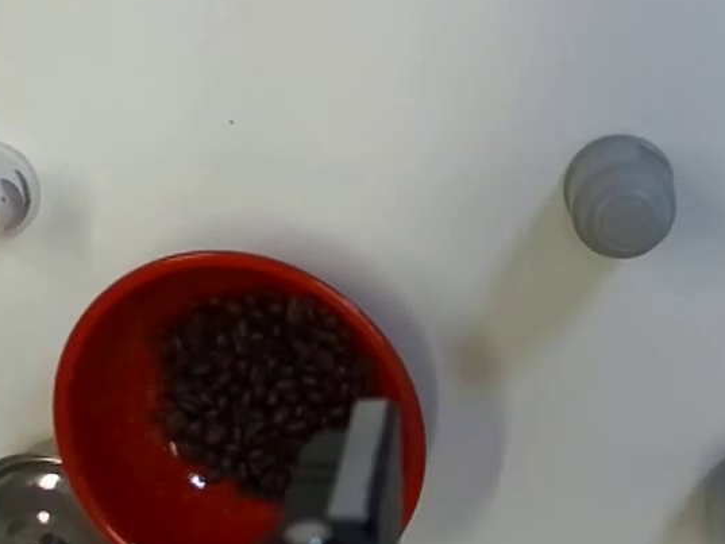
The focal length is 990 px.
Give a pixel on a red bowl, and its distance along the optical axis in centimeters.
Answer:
[110, 408], 46.5 centimeters

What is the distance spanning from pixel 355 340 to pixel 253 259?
0.066 m

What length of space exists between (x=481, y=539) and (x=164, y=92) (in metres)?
0.256

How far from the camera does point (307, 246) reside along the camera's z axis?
1.497 ft

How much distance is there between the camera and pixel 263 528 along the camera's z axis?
48.5 centimetres

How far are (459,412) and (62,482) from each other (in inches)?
7.45

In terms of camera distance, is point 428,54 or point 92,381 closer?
point 428,54

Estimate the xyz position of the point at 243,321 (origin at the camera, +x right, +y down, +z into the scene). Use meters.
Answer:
(-0.053, 0.023, 0.457)

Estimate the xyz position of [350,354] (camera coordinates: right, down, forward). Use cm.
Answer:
(-0.5, 3.8, 45.1)

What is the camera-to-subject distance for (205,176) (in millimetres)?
460

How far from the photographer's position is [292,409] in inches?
18.40

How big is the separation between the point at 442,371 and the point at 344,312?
0.077 meters

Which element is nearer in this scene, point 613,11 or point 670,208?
point 670,208

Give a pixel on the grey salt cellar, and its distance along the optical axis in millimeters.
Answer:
(623,199), 344 millimeters

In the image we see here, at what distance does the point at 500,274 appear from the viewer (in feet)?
1.443

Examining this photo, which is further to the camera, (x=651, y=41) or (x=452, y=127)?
(x=452, y=127)

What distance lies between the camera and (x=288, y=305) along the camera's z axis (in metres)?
0.452

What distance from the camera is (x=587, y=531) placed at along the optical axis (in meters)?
0.463

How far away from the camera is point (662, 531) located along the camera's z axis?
1.487 ft
